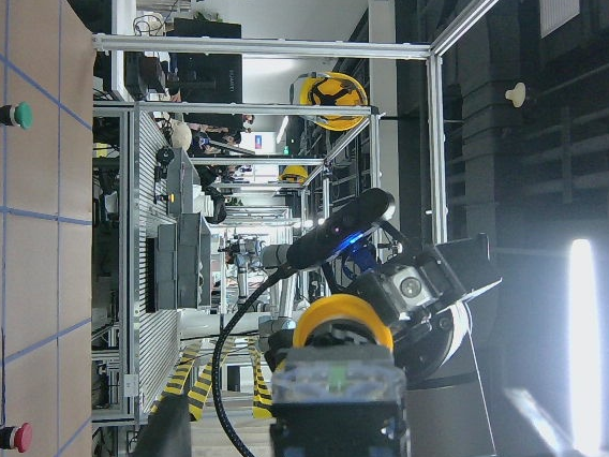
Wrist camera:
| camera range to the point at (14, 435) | 68.5 cm |
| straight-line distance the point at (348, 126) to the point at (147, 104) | 82.8 cm |
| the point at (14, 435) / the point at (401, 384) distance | 65.9 cm |
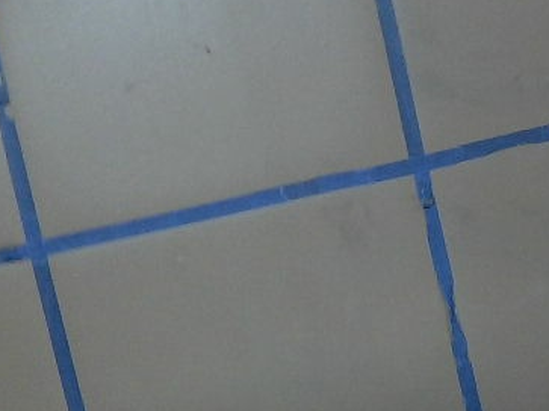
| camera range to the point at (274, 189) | 43.5 cm |
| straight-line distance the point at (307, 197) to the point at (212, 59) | 10.2 cm |
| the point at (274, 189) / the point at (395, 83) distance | 9.8 cm |
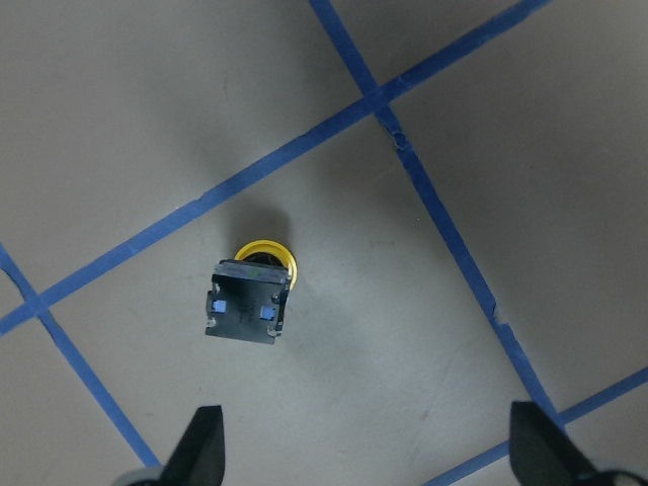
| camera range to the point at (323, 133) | 27.3 cm |
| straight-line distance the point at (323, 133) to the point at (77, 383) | 22.1 cm |
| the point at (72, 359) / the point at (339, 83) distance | 23.7 cm |
